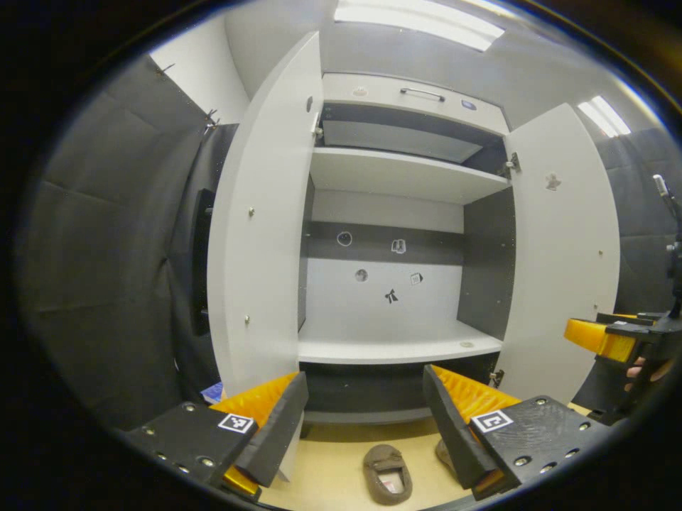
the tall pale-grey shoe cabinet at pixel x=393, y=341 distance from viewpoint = 18.6 in
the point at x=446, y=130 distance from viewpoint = 19.8 in
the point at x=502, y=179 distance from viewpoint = 16.8 in
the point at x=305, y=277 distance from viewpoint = 24.2 in
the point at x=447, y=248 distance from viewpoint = 25.1 in
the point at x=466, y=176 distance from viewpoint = 17.7 in
